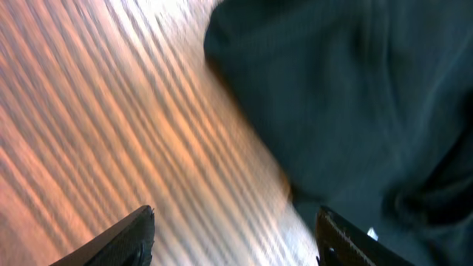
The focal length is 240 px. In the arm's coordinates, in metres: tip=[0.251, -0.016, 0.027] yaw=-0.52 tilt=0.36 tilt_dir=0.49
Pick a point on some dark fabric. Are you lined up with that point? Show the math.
Dark fabric: pixel (345, 70)
Spot straight below the gripper: (220, 181)
Gap right in the image ≈ 0.070 m
Gap up in the image ≈ 0.063 m
Image right, in the arm's axes = (cos(yaw), sin(yaw)) = (cos(-0.52), sin(-0.52)) = (0.868, -0.497)
Image up, in the arm's axes = (-sin(yaw), cos(yaw)) = (0.497, 0.868)
Move = gap right × image right + gap up × image up = 0.070 × (0.868, -0.497) + 0.063 × (0.497, 0.868) = (0.092, 0.020) m
Goal = tip + move = (0.251, -0.016) + (0.092, 0.020) = (0.343, 0.004) m
Distance to move = √(0.092² + 0.020²) = 0.094 m
Lined up (within 0.02 m)? 0.094 ≥ 0.02, so no
